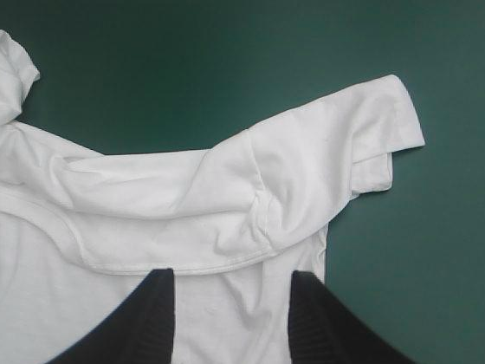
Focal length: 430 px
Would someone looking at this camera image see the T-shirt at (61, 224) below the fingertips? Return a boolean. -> false
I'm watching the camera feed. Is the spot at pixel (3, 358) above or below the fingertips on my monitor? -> below
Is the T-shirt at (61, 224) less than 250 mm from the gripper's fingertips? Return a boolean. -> false
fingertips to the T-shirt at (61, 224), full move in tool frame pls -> left 167 mm, down 113 mm, forward 284 mm
